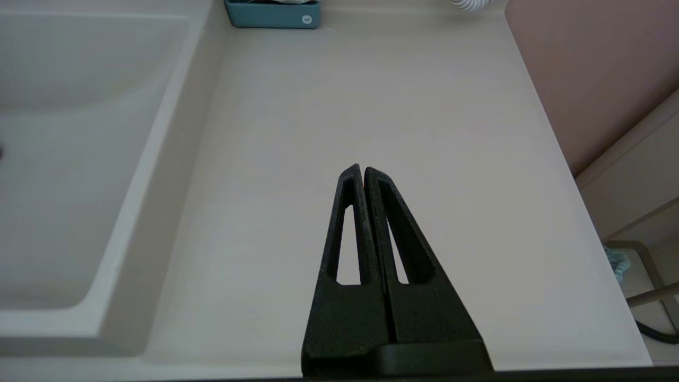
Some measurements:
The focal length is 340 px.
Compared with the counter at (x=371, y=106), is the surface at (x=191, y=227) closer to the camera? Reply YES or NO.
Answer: YES
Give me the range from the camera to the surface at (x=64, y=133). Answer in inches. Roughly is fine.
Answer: 17 inches
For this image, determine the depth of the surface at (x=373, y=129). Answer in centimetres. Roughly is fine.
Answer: 37 centimetres
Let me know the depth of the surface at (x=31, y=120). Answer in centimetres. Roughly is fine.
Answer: 44 centimetres
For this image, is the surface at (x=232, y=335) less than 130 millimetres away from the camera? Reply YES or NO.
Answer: NO
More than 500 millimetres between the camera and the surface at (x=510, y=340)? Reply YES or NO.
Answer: NO
